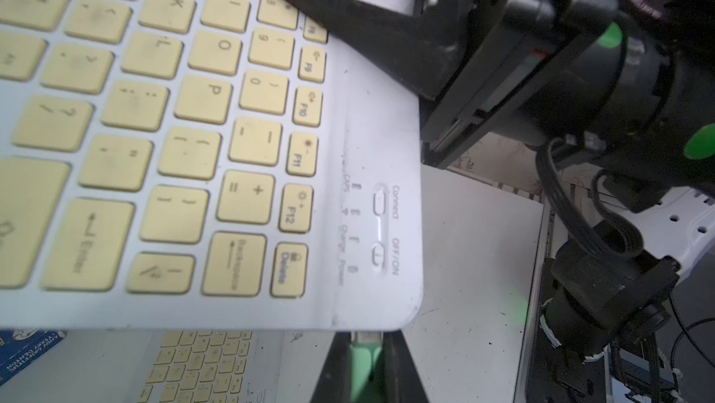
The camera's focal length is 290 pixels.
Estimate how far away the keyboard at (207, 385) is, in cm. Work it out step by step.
True size: about 14.8 cm
Opposite edges: (131, 385), (277, 385)
Apparent size = 277 - 131 = 146 px
Depth = focal length * true size / apparent size = 290 * 14.8 / 146 = 29.4 cm
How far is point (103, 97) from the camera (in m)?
0.086
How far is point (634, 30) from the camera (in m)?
0.102
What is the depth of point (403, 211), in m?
0.096
